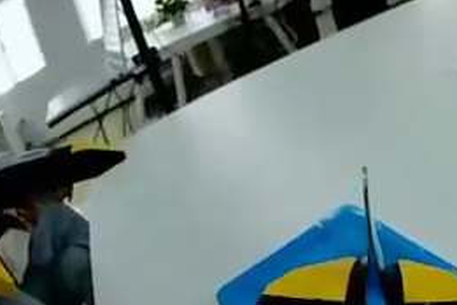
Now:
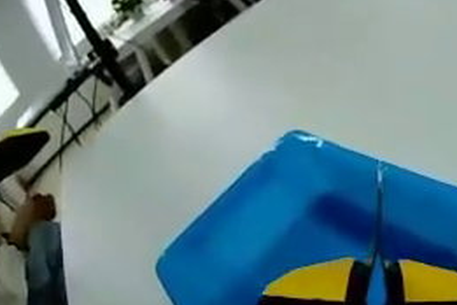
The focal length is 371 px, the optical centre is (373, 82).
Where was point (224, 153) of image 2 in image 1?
[266, 197]
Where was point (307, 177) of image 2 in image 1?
[348, 242]
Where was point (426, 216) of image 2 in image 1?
hidden
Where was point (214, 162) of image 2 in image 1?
[255, 203]
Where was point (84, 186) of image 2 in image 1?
[114, 188]
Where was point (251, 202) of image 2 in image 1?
[299, 255]
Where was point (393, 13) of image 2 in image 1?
[435, 94]
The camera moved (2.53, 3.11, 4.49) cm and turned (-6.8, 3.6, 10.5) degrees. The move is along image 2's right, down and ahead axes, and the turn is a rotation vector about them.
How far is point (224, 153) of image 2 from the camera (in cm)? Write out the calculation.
Same point in image 1: (266, 197)
Lens distortion: too large to triangulate
Depth ≈ 33.3 cm
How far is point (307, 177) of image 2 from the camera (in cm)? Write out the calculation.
Same point in image 1: (348, 242)
Lens distortion: too large to triangulate
Depth ≈ 22.2 cm
